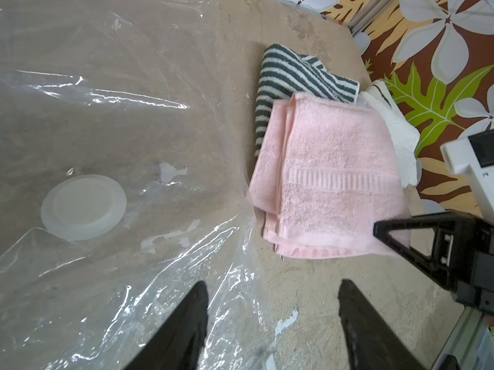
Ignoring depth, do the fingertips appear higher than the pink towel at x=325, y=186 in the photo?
no
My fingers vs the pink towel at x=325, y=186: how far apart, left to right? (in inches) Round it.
2 in to the right
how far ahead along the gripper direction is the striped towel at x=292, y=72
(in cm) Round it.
approx. 33 cm
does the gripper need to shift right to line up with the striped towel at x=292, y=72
yes
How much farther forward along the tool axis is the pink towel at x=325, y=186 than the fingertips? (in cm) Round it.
approx. 18 cm
